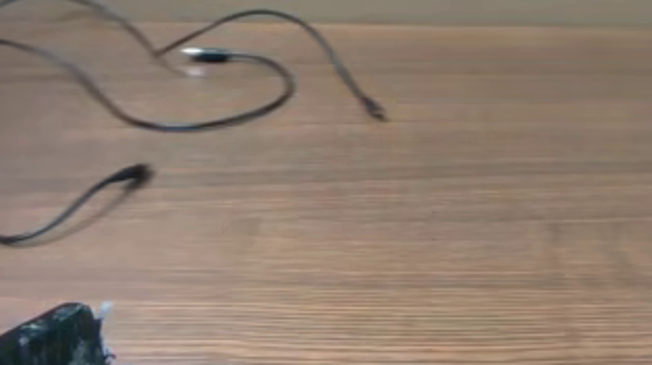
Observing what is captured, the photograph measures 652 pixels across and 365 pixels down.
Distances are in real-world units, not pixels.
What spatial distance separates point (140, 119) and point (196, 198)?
0.11m

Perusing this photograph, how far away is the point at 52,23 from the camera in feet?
2.10

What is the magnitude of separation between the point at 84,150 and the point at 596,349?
0.34 m

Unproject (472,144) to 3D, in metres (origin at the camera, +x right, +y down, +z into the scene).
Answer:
(0.099, -0.026, 0.444)

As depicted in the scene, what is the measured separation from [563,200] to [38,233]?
296mm

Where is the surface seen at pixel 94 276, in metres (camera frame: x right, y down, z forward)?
(-0.114, 0.046, 0.369)

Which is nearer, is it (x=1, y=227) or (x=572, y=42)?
(x=1, y=227)

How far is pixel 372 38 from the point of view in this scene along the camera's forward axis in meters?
0.59

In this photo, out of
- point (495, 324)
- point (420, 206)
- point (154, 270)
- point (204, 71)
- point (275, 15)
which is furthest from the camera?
point (275, 15)

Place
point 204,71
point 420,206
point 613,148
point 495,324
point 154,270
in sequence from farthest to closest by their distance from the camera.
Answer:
point 204,71, point 613,148, point 420,206, point 154,270, point 495,324

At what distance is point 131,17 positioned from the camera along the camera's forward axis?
0.64 metres

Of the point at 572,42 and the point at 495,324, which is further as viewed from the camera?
the point at 572,42

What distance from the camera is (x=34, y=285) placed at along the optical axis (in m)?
0.37

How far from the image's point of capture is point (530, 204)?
0.39m

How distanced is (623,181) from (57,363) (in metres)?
0.38

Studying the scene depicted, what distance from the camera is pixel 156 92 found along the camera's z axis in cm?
52.4

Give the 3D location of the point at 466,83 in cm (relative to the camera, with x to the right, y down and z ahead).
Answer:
(10.9, -7.6, 51.1)

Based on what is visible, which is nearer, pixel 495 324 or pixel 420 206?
pixel 495 324

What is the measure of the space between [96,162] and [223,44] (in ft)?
0.59

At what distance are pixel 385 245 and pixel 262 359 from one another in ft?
0.30

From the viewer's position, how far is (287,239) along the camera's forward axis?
38.1cm

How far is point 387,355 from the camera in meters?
0.31

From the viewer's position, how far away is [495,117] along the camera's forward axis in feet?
1.54
